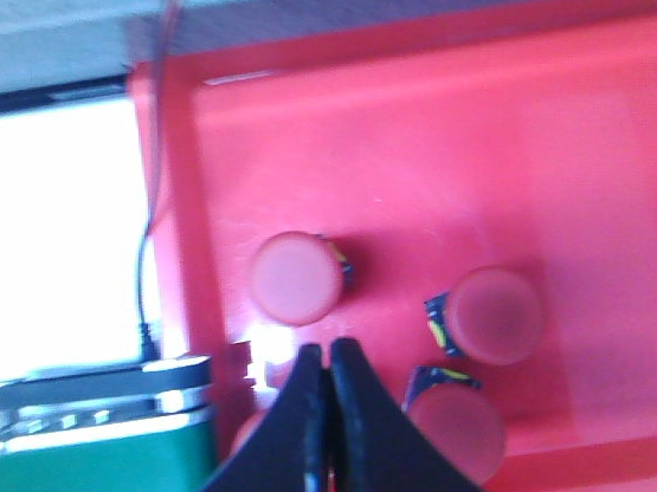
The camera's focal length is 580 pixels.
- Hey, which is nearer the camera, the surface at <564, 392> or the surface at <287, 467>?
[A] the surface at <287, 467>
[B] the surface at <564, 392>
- A
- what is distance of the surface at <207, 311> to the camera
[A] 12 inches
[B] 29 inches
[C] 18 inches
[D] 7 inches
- A
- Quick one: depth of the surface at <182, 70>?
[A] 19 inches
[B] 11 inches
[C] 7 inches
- B
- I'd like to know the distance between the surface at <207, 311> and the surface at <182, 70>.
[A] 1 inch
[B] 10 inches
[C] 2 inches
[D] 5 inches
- D
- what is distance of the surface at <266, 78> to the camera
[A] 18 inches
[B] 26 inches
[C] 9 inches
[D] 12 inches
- D
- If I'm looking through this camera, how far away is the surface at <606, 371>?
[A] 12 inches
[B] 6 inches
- A
